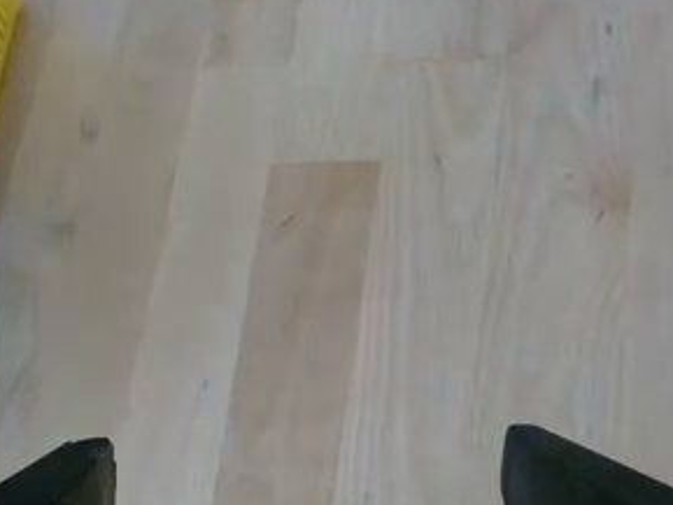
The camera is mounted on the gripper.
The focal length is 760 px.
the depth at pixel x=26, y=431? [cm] 31.4
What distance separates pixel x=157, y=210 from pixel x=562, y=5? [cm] 18.8
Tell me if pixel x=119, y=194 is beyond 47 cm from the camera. No
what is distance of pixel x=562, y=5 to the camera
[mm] 325
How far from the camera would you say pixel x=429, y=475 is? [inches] 10.6
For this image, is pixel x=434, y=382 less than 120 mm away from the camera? No
